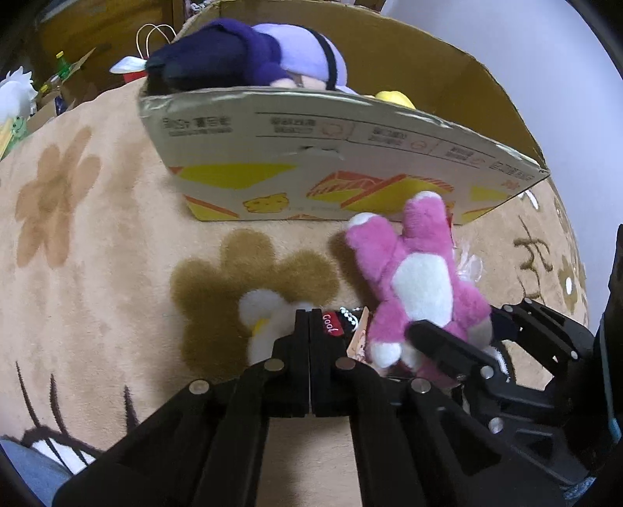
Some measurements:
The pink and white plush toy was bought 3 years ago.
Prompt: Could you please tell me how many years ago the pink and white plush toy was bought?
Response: 3 years ago.

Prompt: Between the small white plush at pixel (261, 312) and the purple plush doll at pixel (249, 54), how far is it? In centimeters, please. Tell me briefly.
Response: About 13.7 cm, straight-line.

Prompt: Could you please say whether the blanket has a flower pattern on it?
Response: Yes, the blanket has flower shapes on it.

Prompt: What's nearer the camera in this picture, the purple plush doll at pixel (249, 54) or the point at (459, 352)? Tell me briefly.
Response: That would be the purple plush doll at pixel (249, 54).

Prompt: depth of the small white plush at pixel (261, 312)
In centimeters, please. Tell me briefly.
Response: 14.8 cm or so.

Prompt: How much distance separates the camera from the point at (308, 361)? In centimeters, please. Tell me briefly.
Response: The depth is 8.2 cm.

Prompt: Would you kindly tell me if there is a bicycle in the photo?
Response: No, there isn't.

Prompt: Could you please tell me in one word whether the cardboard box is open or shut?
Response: Open.

